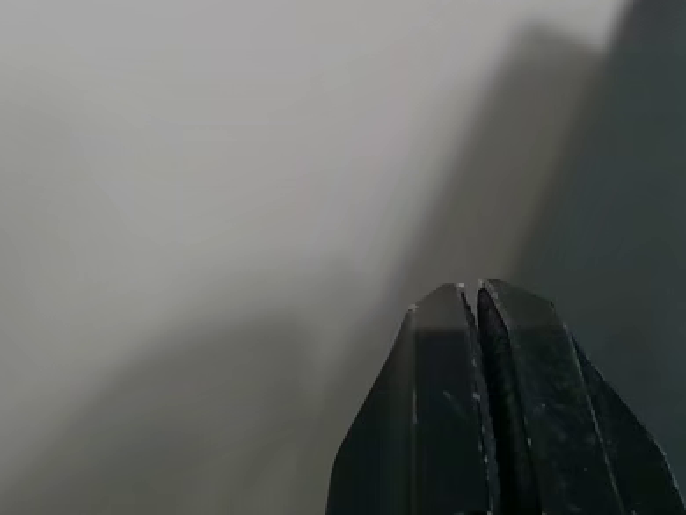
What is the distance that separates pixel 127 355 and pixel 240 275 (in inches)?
0.97

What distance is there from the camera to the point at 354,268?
138mm

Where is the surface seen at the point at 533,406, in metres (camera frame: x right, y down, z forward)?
(0.018, 0.014, 0.065)

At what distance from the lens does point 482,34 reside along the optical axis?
0.527ft

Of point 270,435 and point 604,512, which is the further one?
point 270,435

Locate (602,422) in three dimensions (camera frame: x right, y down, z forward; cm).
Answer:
(2.5, 1.6, 6.4)

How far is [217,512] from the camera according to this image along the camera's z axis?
117 millimetres

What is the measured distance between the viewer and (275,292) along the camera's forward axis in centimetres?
13.4

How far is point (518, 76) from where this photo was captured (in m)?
0.157

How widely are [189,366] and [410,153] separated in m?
0.063

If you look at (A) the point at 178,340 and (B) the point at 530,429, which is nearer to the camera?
(B) the point at 530,429

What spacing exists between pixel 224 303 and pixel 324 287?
1.9 centimetres

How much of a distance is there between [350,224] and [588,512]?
0.300 ft

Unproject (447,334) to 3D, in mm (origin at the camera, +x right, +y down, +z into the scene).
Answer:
(12, 9, 77)

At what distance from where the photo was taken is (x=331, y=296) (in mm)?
135

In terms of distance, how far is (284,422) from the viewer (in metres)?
0.125

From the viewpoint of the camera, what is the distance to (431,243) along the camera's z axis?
0.141m

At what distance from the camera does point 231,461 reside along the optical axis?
121mm

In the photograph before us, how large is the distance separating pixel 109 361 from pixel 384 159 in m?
0.067

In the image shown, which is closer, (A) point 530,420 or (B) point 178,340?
(A) point 530,420
